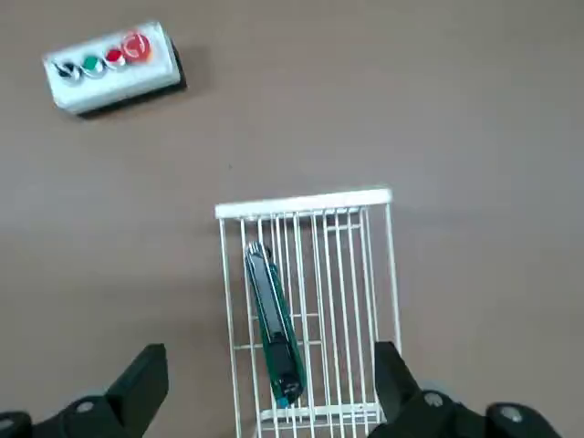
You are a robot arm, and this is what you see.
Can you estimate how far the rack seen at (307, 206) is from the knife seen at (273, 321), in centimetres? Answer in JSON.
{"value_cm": 15.8}
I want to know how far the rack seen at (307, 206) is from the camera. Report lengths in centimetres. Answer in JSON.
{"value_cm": 34.8}
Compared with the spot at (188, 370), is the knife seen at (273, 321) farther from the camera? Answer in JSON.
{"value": false}
